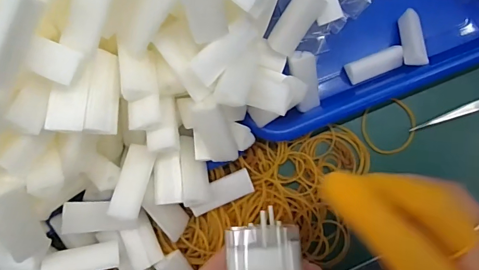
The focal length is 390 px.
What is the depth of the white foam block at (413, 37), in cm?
31.2
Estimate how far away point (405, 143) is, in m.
0.31
